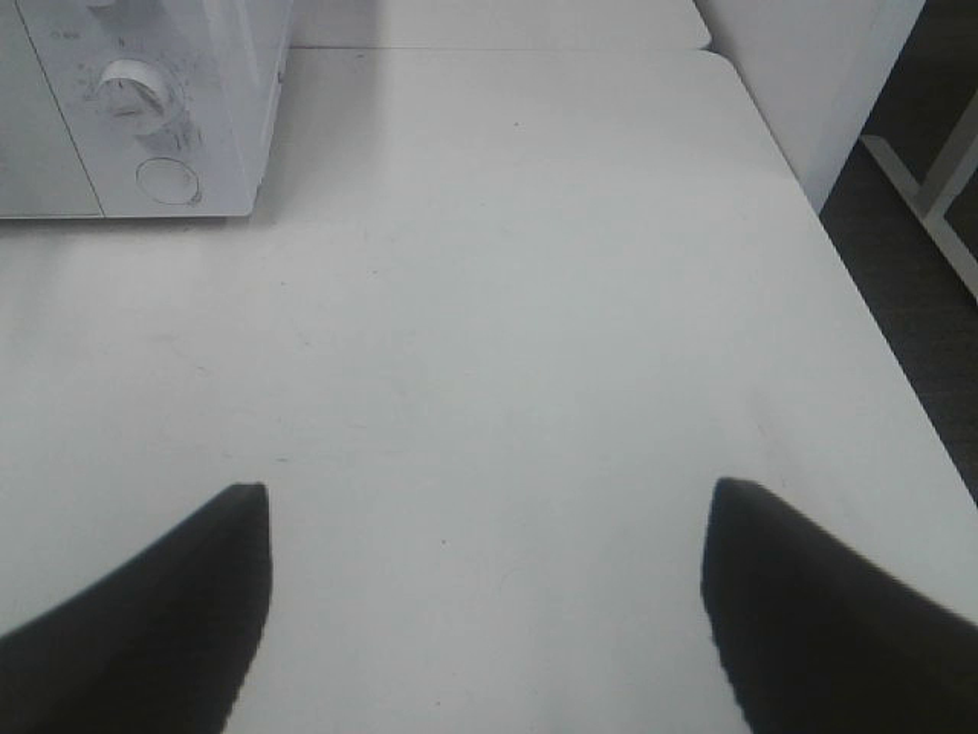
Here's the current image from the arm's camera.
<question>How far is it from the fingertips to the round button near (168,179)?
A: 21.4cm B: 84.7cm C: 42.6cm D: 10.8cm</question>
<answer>C: 42.6cm</answer>
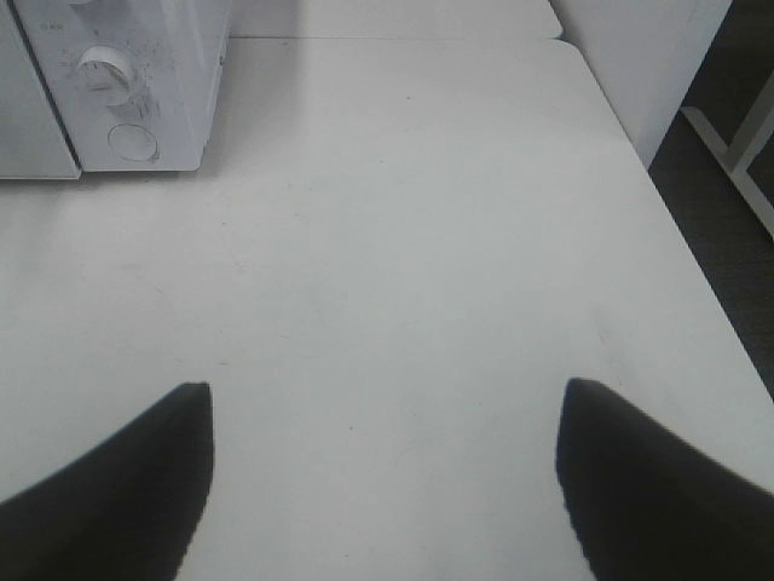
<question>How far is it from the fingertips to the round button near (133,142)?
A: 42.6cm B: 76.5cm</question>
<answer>A: 42.6cm</answer>
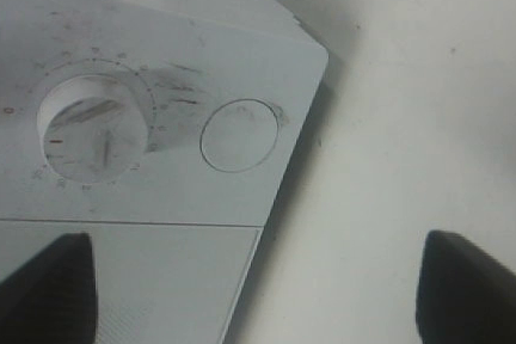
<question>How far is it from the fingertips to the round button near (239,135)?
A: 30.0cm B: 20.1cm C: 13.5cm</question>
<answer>C: 13.5cm</answer>
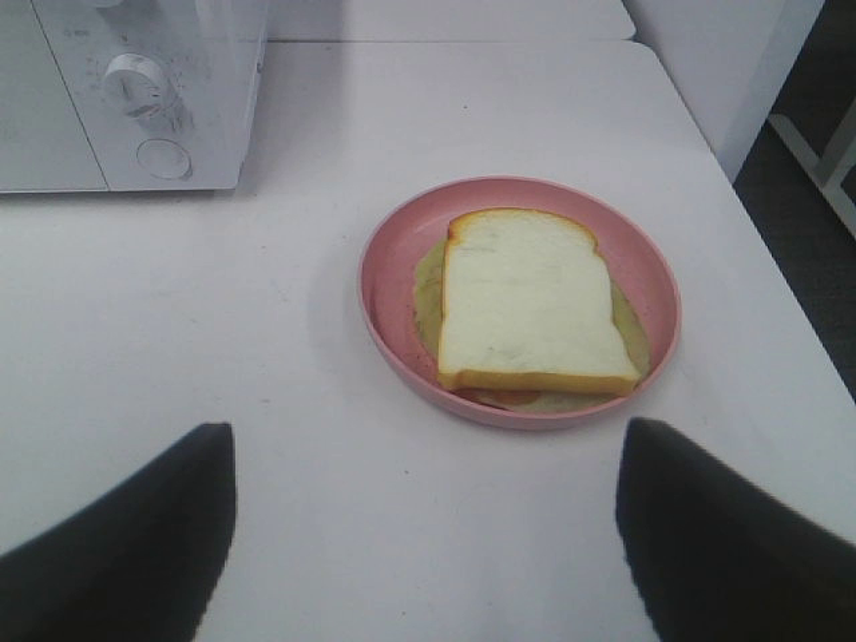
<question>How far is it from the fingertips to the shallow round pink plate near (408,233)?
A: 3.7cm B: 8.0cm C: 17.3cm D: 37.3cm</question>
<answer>D: 37.3cm</answer>
